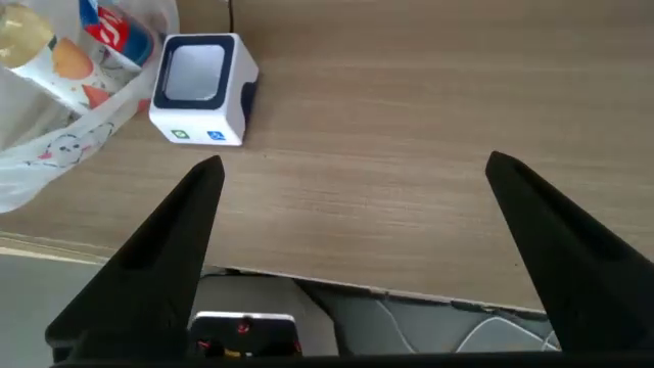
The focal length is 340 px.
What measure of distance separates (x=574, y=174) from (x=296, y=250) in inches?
11.58

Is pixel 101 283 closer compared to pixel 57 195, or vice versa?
pixel 101 283

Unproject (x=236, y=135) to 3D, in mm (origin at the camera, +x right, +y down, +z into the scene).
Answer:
(-102, -53, 379)

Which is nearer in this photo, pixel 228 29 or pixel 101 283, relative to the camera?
pixel 101 283

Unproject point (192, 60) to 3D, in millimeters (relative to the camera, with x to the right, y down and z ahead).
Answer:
(-155, -140, 384)

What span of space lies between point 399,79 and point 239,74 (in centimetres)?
18.8

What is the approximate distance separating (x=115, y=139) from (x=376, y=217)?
1.139ft

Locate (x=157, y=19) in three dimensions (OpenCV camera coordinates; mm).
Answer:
(-227, -218, 446)

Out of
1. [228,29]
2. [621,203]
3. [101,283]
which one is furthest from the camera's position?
[228,29]

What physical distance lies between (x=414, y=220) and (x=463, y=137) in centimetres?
10.9

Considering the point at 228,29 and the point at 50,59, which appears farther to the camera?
the point at 228,29

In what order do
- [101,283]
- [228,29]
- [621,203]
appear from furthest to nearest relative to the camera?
[228,29] → [621,203] → [101,283]

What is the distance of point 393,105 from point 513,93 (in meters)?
0.134

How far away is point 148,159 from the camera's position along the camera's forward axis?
407 mm

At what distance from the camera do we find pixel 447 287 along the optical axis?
1.025 ft

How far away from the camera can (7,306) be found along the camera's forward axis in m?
1.140

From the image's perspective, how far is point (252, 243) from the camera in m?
0.346

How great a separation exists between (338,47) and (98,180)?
342 mm

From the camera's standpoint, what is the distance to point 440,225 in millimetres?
332

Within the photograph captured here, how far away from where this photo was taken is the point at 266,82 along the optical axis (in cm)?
41.9

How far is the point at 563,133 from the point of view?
0.351 m

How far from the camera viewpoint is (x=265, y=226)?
0.351 metres

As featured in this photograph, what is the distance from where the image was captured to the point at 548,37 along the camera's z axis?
1.292 feet
